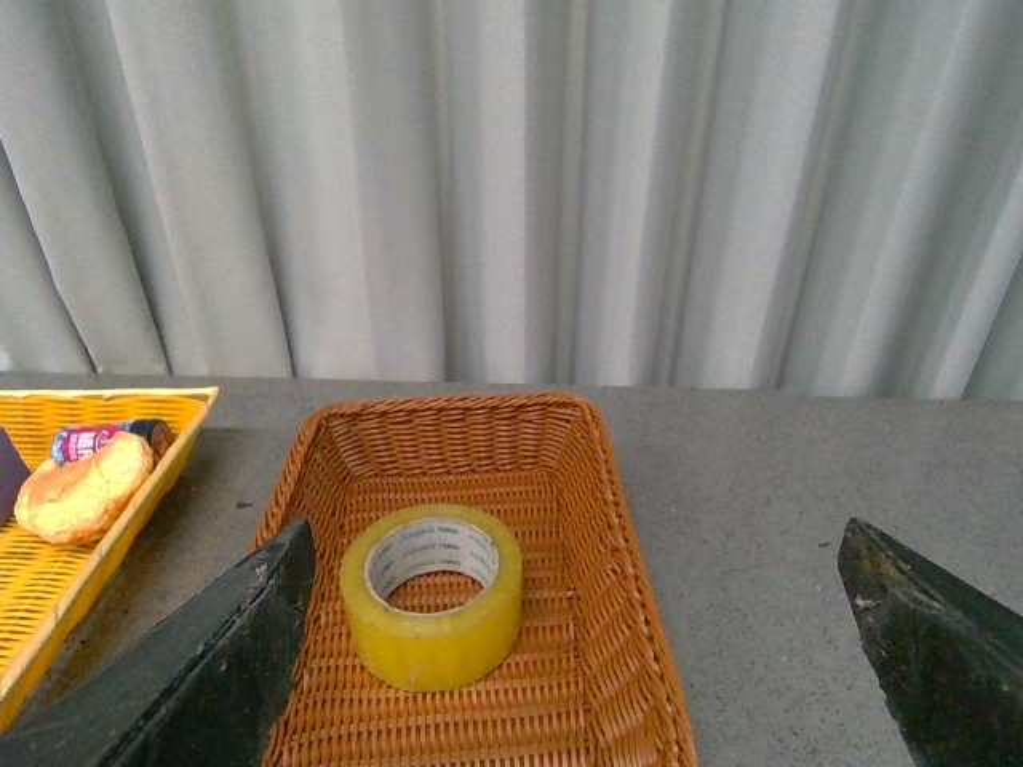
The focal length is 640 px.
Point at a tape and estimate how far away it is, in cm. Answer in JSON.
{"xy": [438, 651], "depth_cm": 35.1}
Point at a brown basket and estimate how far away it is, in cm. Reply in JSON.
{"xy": [584, 694], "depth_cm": 37.5}
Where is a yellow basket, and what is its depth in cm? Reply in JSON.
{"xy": [37, 590], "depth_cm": 45.2}
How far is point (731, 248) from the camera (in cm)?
63.8
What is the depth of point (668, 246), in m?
0.65
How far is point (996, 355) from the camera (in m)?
0.67
